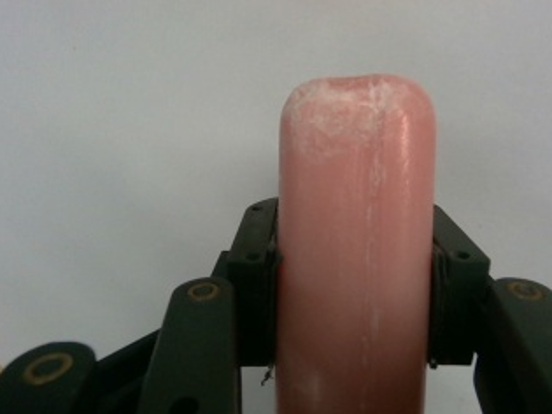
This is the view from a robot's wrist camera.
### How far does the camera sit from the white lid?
white lid not found

